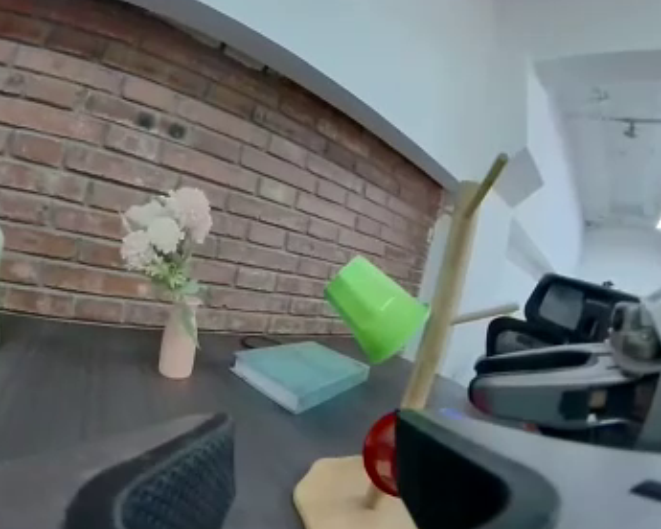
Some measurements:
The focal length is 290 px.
Range to the surface at column 319, row 100? [millimetres] Roughly is fine. Just the number. Answer: 777
Range to the surface at column 225, row 96? [millimetres] Roughly is fine. Just the number. Answer: 608
Range to the surface at column 531, row 177? [millimetres] Roughly is fine. Just the number. Answer: 1163
Range to the surface at column 545, row 112? [millimetres] Roughly is fine. Just the number. Answer: 1178
